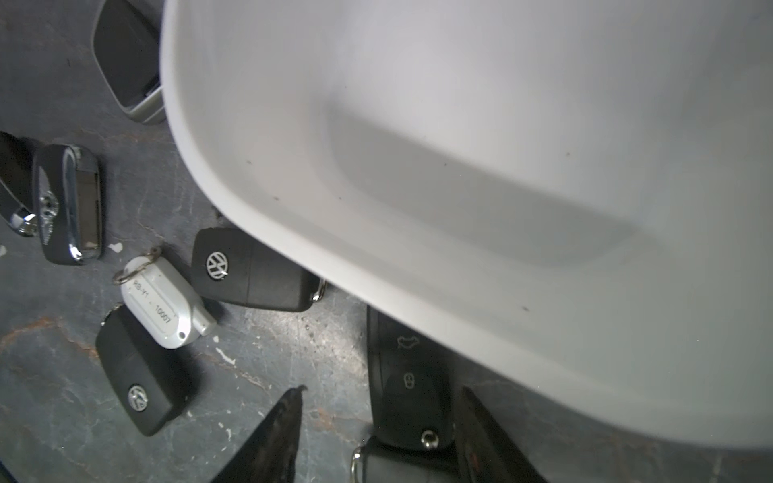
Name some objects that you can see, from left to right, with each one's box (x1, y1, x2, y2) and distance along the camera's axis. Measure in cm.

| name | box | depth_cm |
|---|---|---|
| black car key | [33, 144, 102, 265] | 15.3 |
| black silver car key | [92, 0, 165, 124] | 14.5 |
| black car key | [95, 305, 192, 436] | 13.7 |
| white key tag | [113, 247, 217, 349] | 14.0 |
| black car key | [191, 228, 325, 312] | 12.4 |
| black car key | [351, 436, 460, 483] | 11.0 |
| black car key | [367, 307, 453, 451] | 10.6 |

